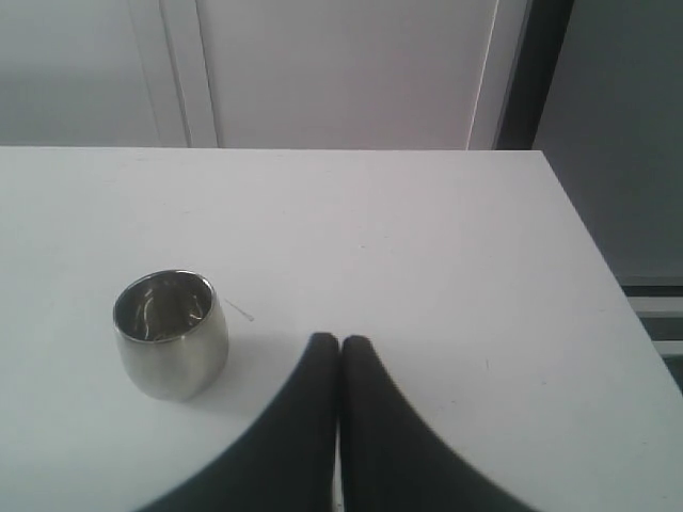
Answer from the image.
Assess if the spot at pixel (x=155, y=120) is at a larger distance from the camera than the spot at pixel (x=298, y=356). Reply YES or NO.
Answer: YES
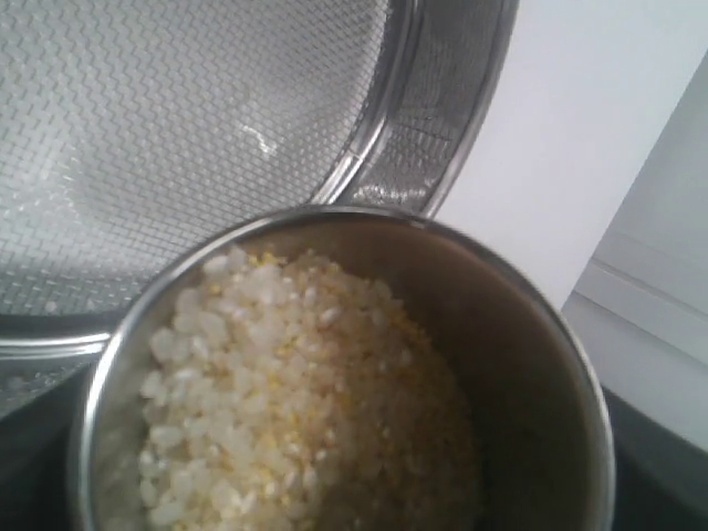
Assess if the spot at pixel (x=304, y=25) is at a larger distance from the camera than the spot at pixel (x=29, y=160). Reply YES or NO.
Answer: YES
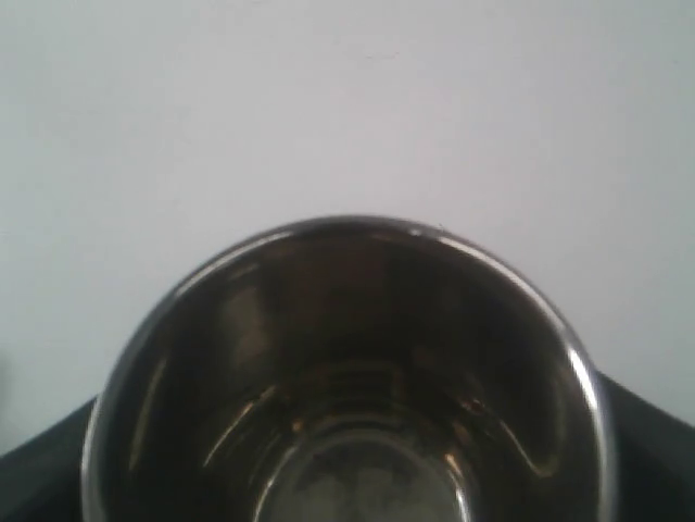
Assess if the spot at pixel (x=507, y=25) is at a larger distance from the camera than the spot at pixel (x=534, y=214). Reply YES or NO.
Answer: YES
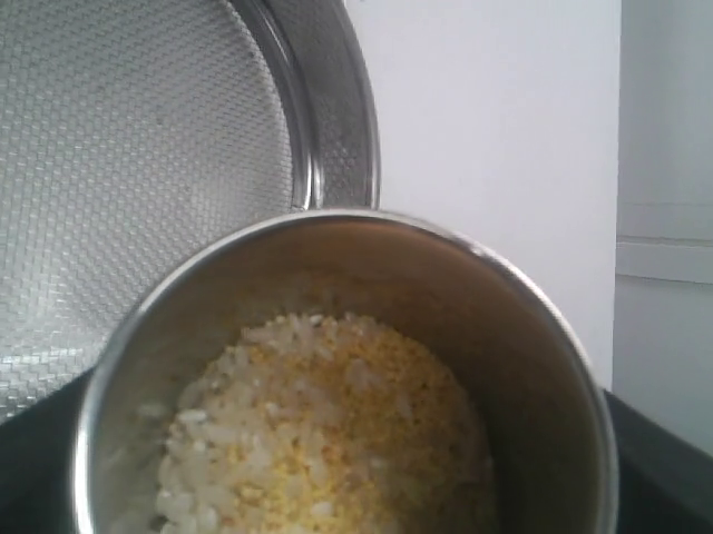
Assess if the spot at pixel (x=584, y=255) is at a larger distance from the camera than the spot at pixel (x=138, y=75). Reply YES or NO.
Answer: YES
